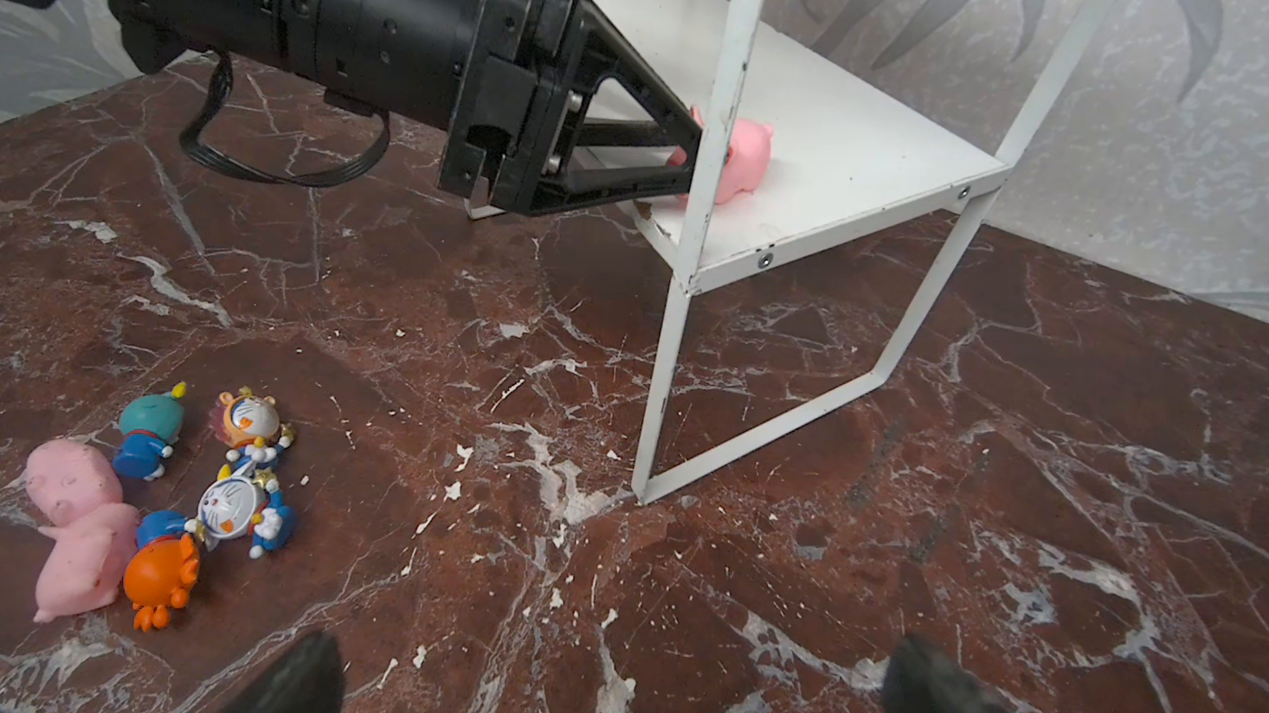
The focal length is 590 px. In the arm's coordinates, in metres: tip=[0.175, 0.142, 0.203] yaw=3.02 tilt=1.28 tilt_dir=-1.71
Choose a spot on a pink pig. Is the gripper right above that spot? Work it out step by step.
Pink pig: pixel (80, 578)
Spot straight below the gripper: below the picture
Offset right in the picture ≈ -0.223 m
Offset up in the picture ≈ 0.086 m
Picture right, in the arm's axes = (cos(yaw), sin(yaw)) = (cos(3.02), sin(3.02)) = (-0.993, 0.121)
Picture up, in the arm's axes = (-sin(yaw), cos(yaw)) = (-0.121, -0.993)
Move = offset right × picture right + offset up × picture up = -0.223 × (-0.993, 0.121) + 0.086 × (-0.121, -0.993) = (0.211, -0.112) m
Target = tip + move = (0.175, 0.142) + (0.211, -0.112) = (0.386, 0.030) m
Distance to move = √(0.211² + (-0.112)²) = 0.239 m
Lined up (within 0.02 m)? 0.239 ≥ 0.02, so no
